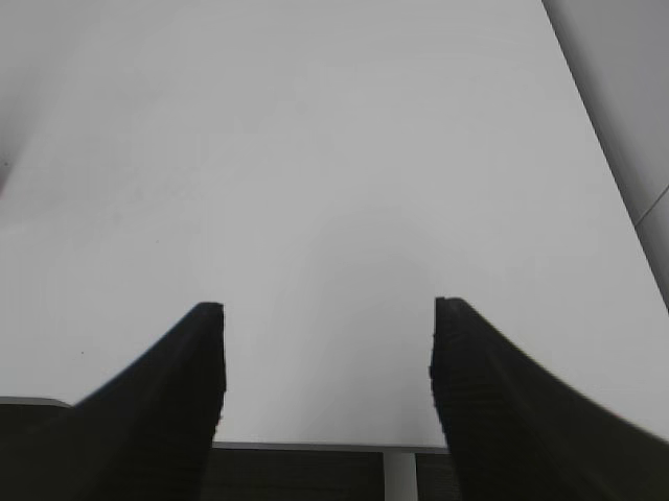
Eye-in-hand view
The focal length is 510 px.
what's the real distance point (335, 121) to point (389, 252)
I need it in cm. No need to be exact.
16 centimetres

Tell me how far it is between point (256, 87) and point (454, 420). I need it in cm. No need to be exact.
47 centimetres

How far apart, point to point, are point (410, 97) and point (539, 414), in cm? No need to be exact.
47 centimetres

What depth does the camera see point (256, 87) at, in cm? No need to be exact.
52 centimetres

